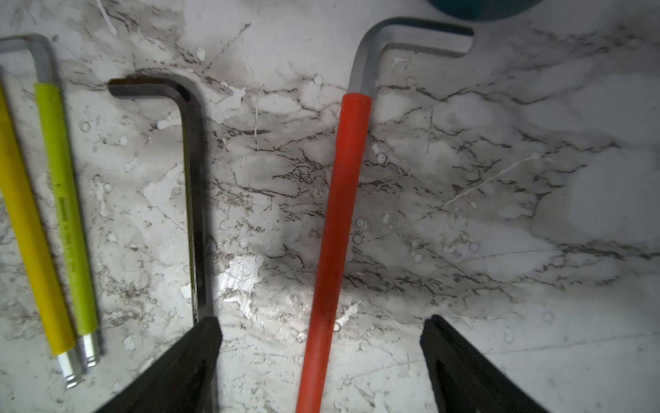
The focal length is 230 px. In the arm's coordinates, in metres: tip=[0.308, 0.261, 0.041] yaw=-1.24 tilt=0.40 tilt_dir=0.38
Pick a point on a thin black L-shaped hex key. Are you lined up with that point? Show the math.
Thin black L-shaped hex key: pixel (129, 88)
Where the gripper would land: (325, 308)
Gap right in the picture ≈ -0.094 m
Gap up in the picture ≈ 0.100 m
Picture right, in the arm's axes = (cos(yaw), sin(yaw)) = (cos(-1.24), sin(-1.24)) = (0.325, -0.946)
Picture up, in the arm's axes = (-sin(yaw), cos(yaw)) = (0.946, 0.325)
Move = gap right × picture right + gap up × picture up = -0.094 × (0.325, -0.946) + 0.100 × (0.946, 0.325) = (0.064, 0.121) m
Target = tip + move = (0.308, 0.261) + (0.064, 0.121) = (0.372, 0.382) m
Length of the move = √(0.064² + 0.121²) = 0.137 m
Lined up (within 0.02 m)? 0.137 ≥ 0.02, so no
